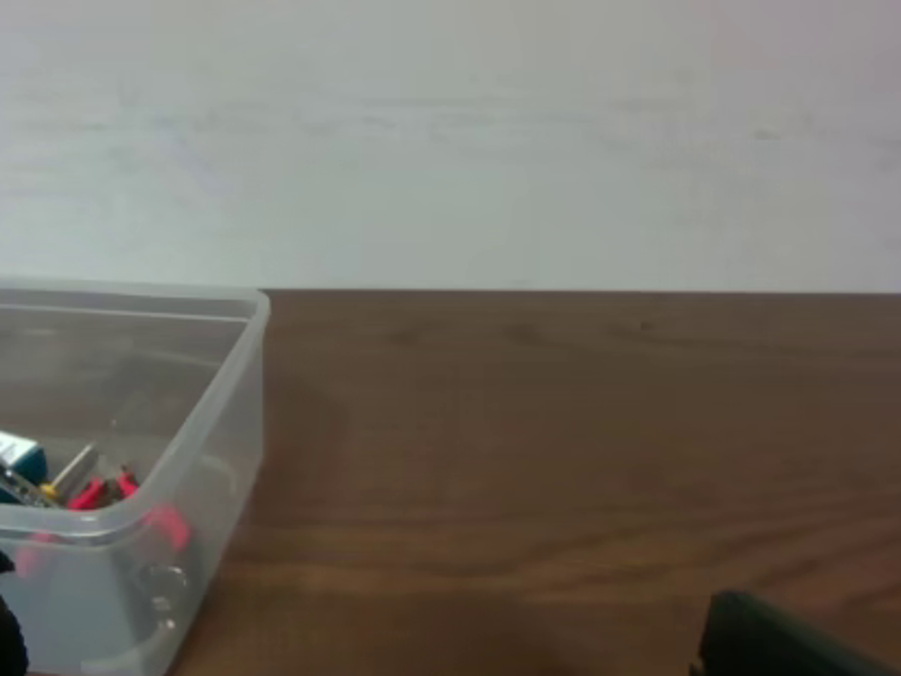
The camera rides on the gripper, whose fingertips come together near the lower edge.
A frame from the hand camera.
[request] How far left or right of the fingertips is the container at <114, 368>?
[reply] 14.0 cm to the left
[request] What forward advance puts the fingertips level with the container at <114, 368>?
[reply] around 30.3 cm
